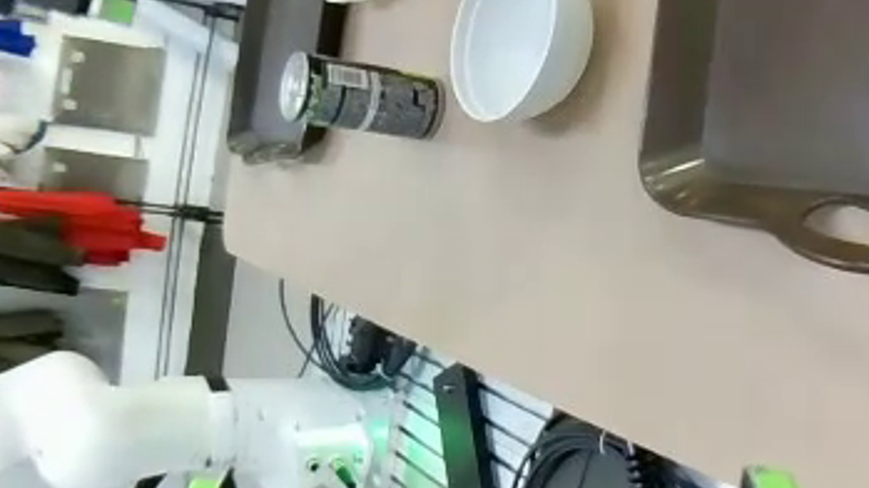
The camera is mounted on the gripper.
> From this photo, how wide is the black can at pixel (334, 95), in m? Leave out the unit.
0.050
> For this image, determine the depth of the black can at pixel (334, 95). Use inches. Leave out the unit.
25.1
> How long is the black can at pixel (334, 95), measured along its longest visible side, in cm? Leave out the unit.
12.4
